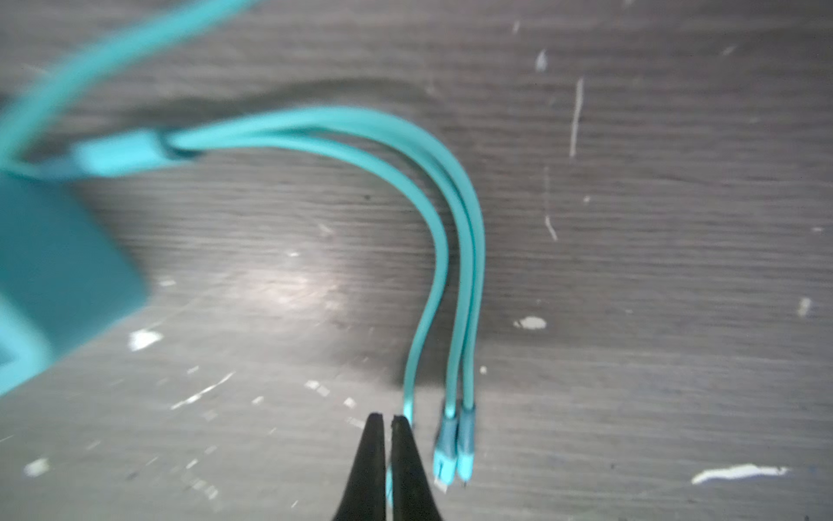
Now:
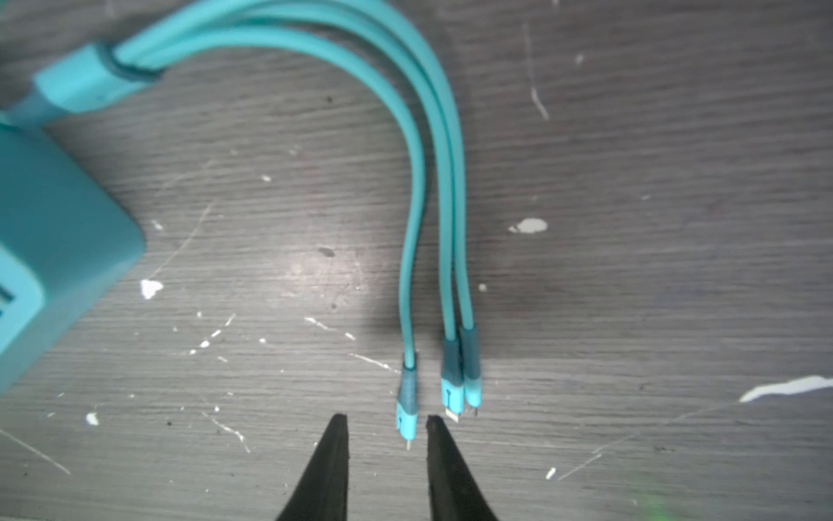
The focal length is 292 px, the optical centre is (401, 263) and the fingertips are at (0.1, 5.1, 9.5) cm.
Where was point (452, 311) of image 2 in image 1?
[455, 391]
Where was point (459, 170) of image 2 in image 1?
[480, 275]
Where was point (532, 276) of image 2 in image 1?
[528, 364]
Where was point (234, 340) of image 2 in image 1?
[226, 398]
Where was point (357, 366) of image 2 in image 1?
[351, 432]
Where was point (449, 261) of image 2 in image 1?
[460, 348]
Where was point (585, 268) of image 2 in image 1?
[574, 362]
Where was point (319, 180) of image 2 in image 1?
[345, 262]
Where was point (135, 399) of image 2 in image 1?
[97, 448]
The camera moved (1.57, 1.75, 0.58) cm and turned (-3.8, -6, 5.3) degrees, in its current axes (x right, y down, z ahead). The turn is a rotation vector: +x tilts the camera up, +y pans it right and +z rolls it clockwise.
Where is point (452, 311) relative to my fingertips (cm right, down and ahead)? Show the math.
In image 1: (455, 391)
Lens distortion: small, but non-square pixels can throw off triangulation
Depth ≈ 9.6 cm
Right of the camera = (x - centre x) · depth / focal length = (452 - 401) · 9.6 / 292 = 1.7 cm
Down from the camera = (y - centre y) · depth / focal length = (311 - 263) · 9.6 / 292 = 1.6 cm
From the fingertips = (right, down, depth) - fingertips = (1.7, 1.6, 9.6) - (0.1, 5.1, 9.5) = (1.6, -3.5, 0.1) cm
Between the fingers? no
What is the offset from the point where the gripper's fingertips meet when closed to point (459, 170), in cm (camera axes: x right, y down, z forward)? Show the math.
In image 1: (480, 275)
Lens distortion: small, but non-square pixels can throw off triangulation
Depth ≈ 7.7 cm
Right of the camera ≈ 1.5 cm
Down from the camera ≈ -2.3 cm
From the fingertips = (right, down, depth) - fingertips = (1.5, -2.3, 7.7) - (0.1, 5.1, 9.5) = (1.4, -7.4, -1.8) cm
Between the fingers? no
